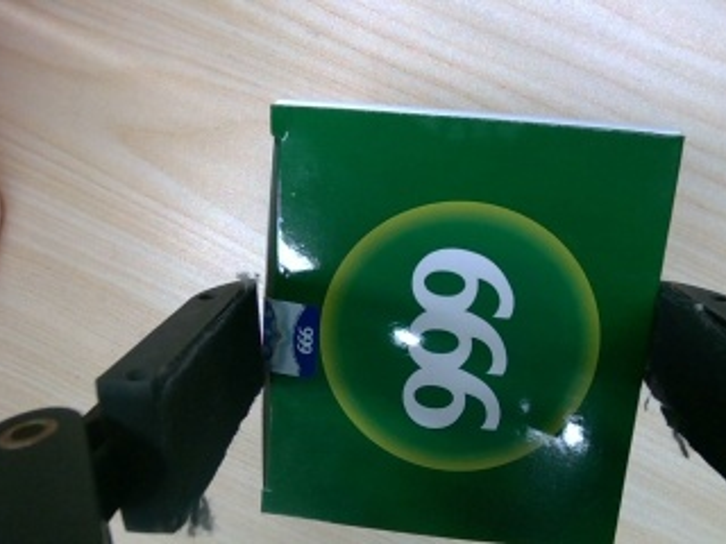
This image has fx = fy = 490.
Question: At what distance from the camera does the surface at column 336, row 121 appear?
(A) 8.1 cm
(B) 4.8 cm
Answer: A

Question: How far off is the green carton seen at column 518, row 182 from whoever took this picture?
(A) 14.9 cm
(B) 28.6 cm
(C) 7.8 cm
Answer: C

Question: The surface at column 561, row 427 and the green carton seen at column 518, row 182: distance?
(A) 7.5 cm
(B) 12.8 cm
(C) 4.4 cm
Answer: C

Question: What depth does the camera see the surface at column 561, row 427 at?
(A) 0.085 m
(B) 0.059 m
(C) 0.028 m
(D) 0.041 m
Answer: A

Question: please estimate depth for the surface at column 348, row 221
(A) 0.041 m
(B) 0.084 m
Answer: B

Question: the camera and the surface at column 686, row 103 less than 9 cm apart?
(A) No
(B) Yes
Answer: A

